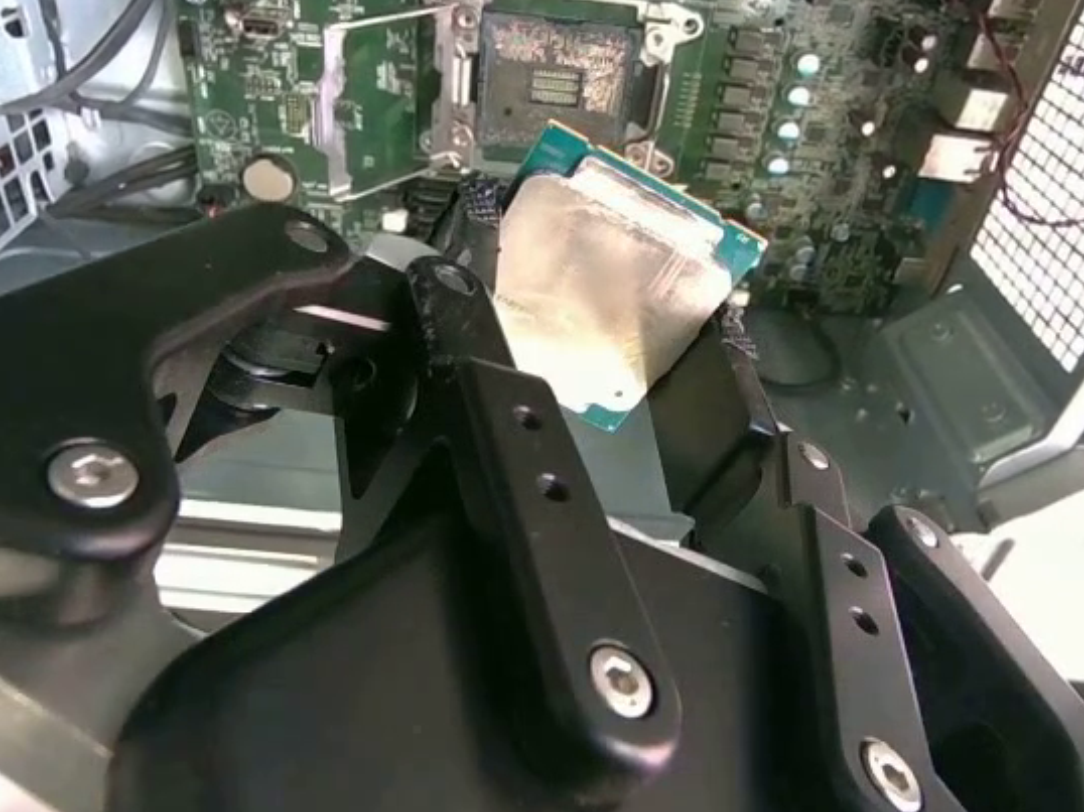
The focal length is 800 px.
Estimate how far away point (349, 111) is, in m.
0.32
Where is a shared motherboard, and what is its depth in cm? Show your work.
Pixel: (740, 21)
Edges: (192, 84), (1002, 84)
Size in pixels = 1002 - 192 = 810 px
Physical size ~ 30.1 cm
Distance from the camera = focal length * physical size / size in pixels = 800 * 30.1 / 810 = 29.7 cm
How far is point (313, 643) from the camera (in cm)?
6.1
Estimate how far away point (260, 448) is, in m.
0.26
